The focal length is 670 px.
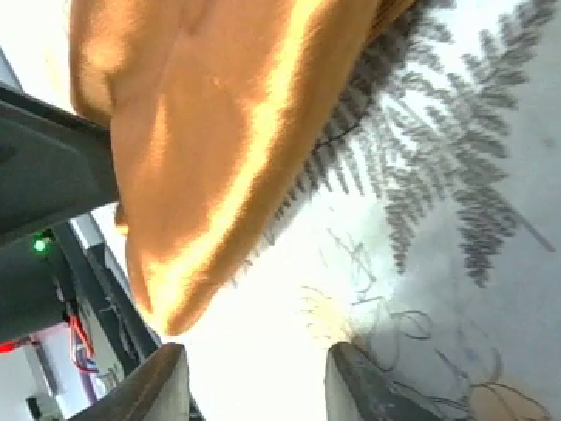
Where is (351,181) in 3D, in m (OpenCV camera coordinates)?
(0.013, -0.005, 0.127)

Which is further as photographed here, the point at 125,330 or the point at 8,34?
the point at 8,34

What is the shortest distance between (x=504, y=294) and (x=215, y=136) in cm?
5.9

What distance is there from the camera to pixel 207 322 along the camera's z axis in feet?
0.735

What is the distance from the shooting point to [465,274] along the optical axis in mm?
107

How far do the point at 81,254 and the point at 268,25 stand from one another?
0.297 meters

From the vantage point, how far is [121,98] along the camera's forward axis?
172 mm

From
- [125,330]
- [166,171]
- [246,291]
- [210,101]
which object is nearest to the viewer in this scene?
[210,101]

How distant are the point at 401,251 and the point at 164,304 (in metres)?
0.064

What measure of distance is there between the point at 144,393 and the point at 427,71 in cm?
6.7

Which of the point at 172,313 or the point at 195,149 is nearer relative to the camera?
the point at 195,149

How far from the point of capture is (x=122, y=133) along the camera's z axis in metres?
0.169

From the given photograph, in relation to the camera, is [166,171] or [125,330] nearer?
[166,171]

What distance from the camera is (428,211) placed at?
0.363ft

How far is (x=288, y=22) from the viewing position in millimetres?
102

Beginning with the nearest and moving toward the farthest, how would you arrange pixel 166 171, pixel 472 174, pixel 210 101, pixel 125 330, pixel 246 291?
pixel 472 174 < pixel 210 101 < pixel 166 171 < pixel 246 291 < pixel 125 330

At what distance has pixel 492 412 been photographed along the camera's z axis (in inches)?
4.34

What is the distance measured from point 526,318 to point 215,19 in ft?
0.234

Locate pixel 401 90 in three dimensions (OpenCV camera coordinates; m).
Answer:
(0.019, -0.019, 0.108)

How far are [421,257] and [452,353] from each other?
0.058 ft

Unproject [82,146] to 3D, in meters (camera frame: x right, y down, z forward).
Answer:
(-0.055, -0.018, 0.187)

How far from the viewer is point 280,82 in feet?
0.354

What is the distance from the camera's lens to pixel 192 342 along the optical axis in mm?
247
